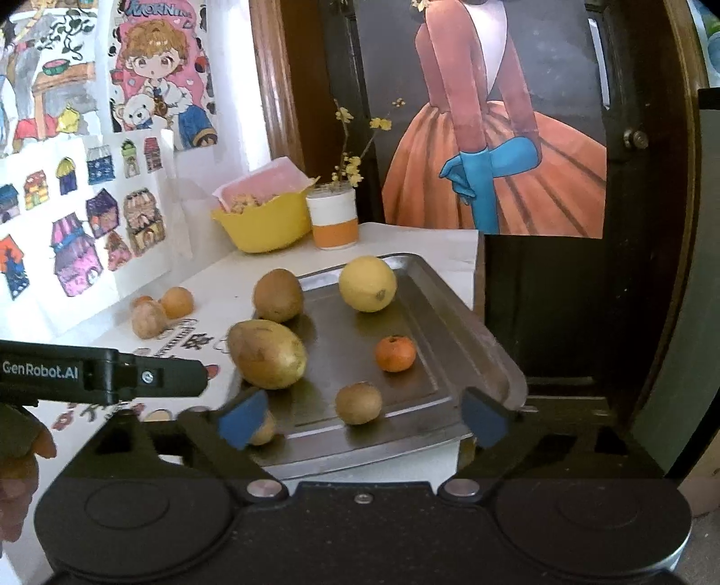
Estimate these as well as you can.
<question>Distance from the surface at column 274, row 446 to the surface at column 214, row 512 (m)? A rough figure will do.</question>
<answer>Around 0.17 meters.</answer>
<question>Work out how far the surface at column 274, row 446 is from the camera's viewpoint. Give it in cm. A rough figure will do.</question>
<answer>Roughly 21 centimeters from the viewpoint.</answer>
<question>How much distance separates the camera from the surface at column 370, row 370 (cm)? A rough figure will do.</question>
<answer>Depth: 26 centimeters.</answer>
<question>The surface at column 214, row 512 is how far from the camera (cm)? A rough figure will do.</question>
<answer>About 5 centimeters from the camera.</answer>
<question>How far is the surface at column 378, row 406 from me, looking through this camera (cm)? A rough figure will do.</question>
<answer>I'd say 20 centimeters.</answer>
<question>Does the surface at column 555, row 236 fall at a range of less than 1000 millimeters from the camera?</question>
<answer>yes</answer>
